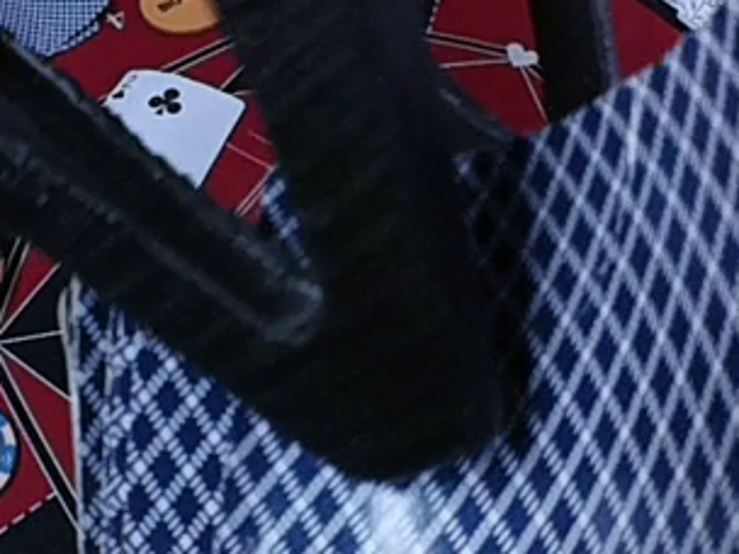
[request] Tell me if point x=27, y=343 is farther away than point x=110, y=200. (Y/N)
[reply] Y
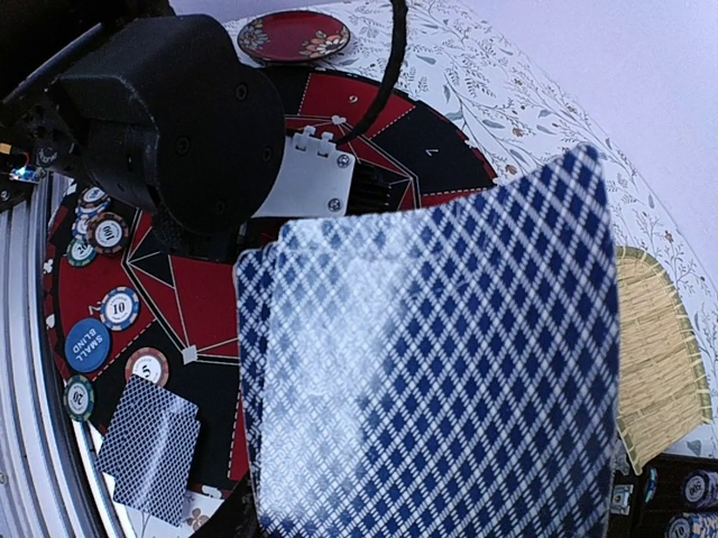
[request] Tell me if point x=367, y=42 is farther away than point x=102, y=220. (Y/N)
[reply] Y
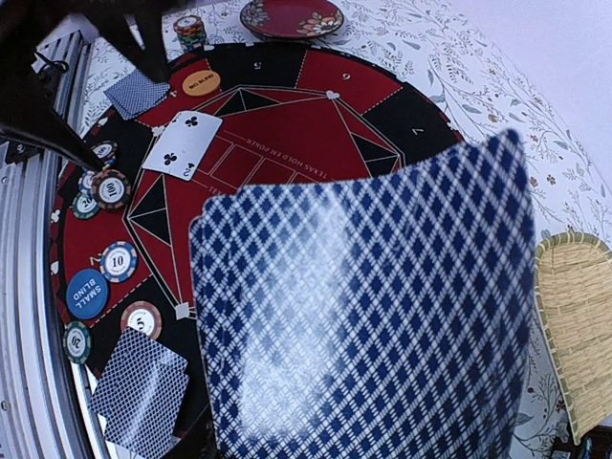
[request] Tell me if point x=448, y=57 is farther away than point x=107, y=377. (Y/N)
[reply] Y
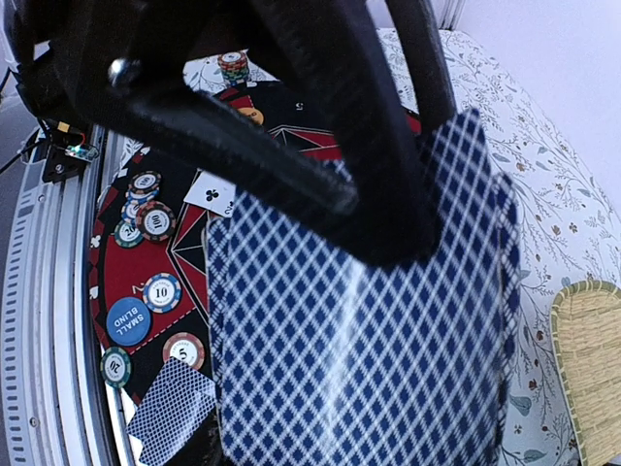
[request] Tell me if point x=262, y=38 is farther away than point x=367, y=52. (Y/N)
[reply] Y
